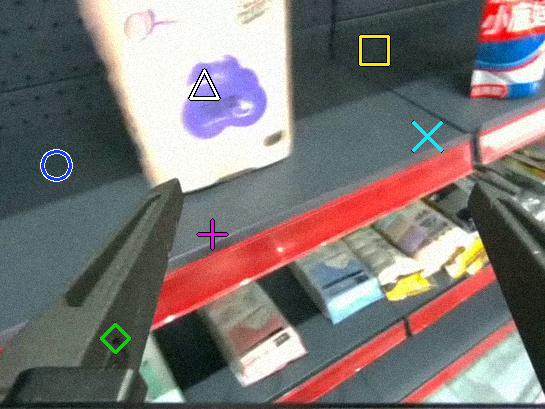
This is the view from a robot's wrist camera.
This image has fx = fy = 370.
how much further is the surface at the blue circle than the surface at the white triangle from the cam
Estimated 111 mm.

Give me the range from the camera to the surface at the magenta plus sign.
The camera is 340 mm from the surface at the magenta plus sign.

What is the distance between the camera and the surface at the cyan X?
The depth is 434 mm.

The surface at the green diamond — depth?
I'd estimate 85 mm.

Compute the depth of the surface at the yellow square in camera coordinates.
655 mm or so.

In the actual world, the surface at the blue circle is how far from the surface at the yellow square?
The distance is about 526 mm.

